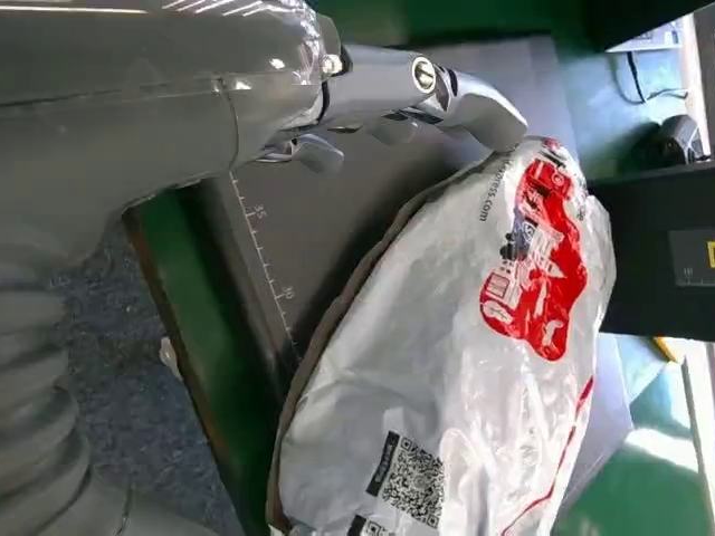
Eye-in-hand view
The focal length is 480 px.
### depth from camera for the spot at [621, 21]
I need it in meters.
0.512 m

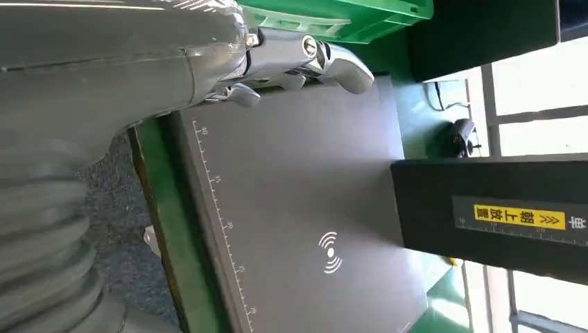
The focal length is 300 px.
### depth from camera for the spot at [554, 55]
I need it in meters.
2.535 m

